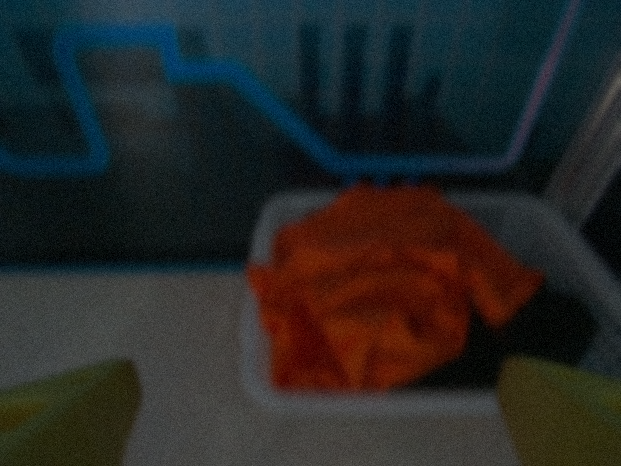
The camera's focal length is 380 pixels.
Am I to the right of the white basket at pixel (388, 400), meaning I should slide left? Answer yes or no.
No.

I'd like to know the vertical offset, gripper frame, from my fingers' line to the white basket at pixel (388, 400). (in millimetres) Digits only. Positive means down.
157

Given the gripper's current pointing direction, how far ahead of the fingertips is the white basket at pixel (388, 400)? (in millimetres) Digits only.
127

